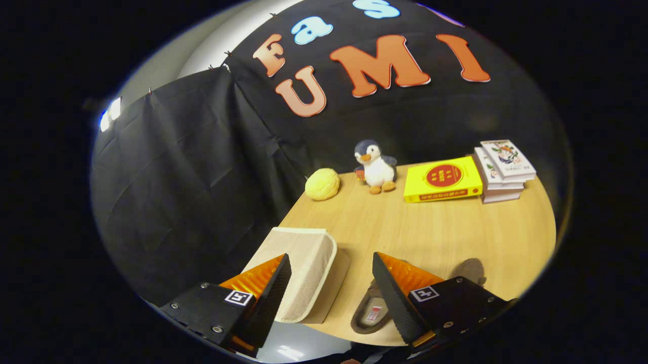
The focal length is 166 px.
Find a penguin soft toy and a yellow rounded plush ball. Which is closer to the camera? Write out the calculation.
Penguin soft toy: pixel (375, 166), depth ≈ 62.7 cm
Yellow rounded plush ball: pixel (323, 184), depth ≈ 72.8 cm
Depths: 62.7 < 72.8
Answer: penguin soft toy
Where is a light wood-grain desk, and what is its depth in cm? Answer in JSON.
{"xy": [455, 237], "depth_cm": 33.4}
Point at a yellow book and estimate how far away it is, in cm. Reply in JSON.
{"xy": [442, 179], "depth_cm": 46.1}
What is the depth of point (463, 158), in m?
0.46
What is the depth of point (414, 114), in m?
0.58
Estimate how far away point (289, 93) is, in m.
0.78
